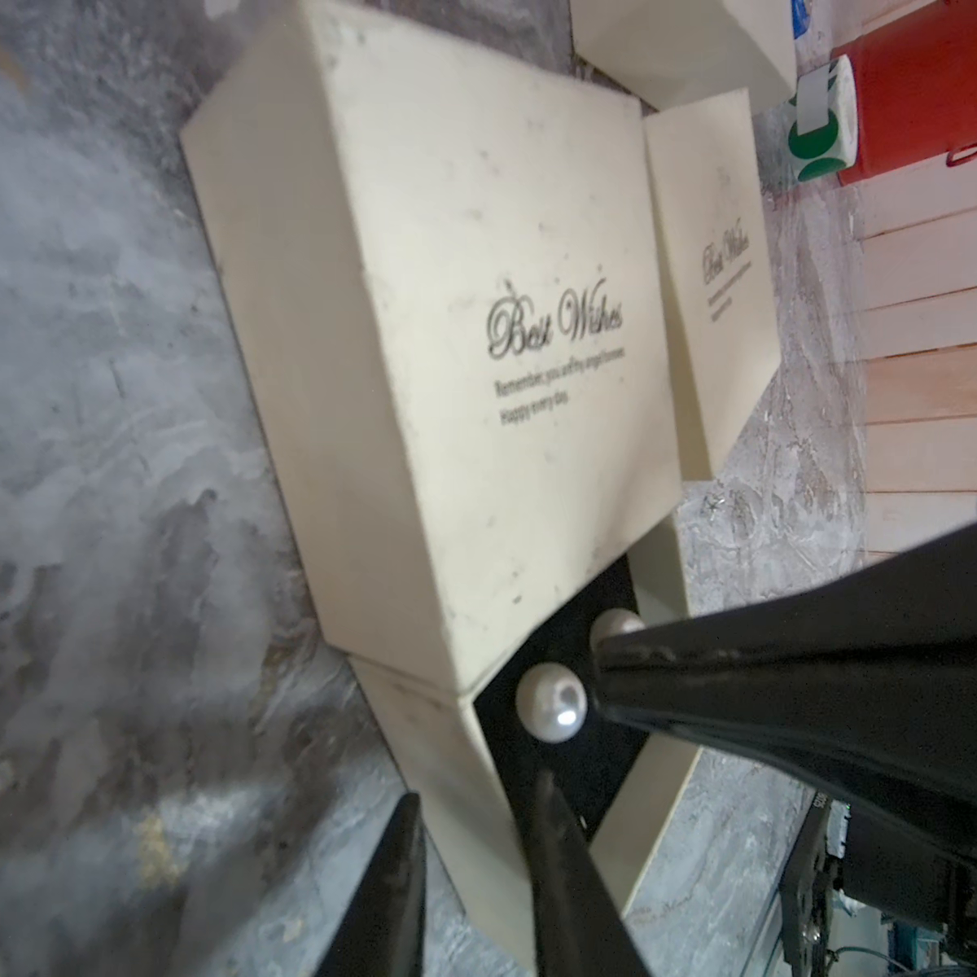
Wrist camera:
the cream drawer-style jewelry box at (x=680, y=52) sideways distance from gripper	right by 5.9 centimeters
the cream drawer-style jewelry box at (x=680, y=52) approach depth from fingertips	13.5 centimeters
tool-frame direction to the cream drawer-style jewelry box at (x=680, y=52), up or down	up
